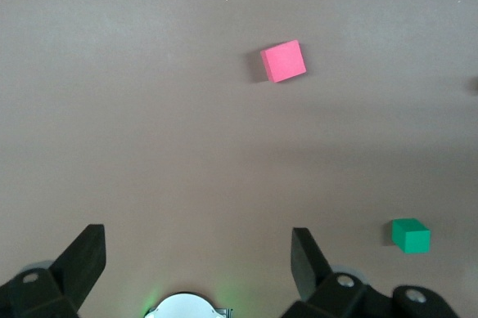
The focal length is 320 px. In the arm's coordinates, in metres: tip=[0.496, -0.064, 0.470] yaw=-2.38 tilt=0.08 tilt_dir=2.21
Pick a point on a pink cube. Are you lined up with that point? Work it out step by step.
Pink cube: pixel (284, 64)
Spot straight below the gripper: (215, 116)
Error right in the image ≈ 0.124 m
Error up in the image ≈ 0.101 m
Image right, in the arm's axes = (cos(yaw), sin(yaw)) = (cos(-2.38), sin(-2.38)) = (-0.724, -0.690)
Image up, in the arm's axes = (-sin(yaw), cos(yaw)) = (0.690, -0.724)
Move = error right × image right + error up × image up = 0.124 × (-0.724, -0.690) + 0.101 × (0.690, -0.724) = (-0.020, -0.159) m
Target = tip + move = (0.496, -0.064) + (-0.020, -0.159) = (0.476, -0.223) m
Distance to move = √((-0.020)² + (-0.159)²) = 0.160 m
Lined up (within 0.02 m)? 0.160 ≥ 0.02, so no
